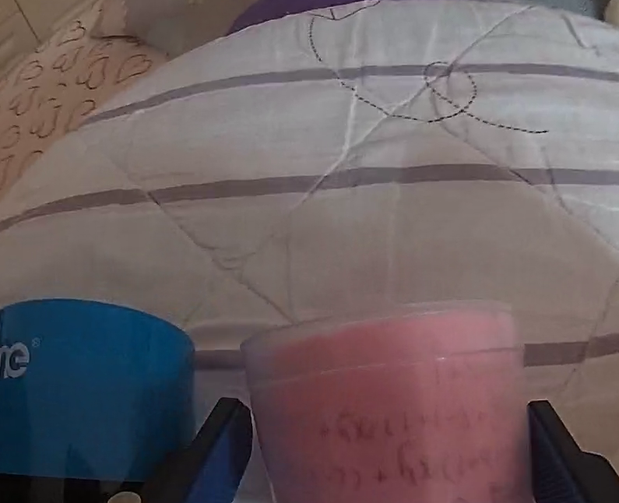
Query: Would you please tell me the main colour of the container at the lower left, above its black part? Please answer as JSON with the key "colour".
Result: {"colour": "blue"}
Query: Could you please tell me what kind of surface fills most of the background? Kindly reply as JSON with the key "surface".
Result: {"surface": "quilted fabric bedding"}
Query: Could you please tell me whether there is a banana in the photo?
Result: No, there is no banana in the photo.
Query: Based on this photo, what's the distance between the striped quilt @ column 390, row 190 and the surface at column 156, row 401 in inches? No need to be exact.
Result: 4 inches
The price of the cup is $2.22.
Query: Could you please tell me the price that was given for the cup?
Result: $2.22
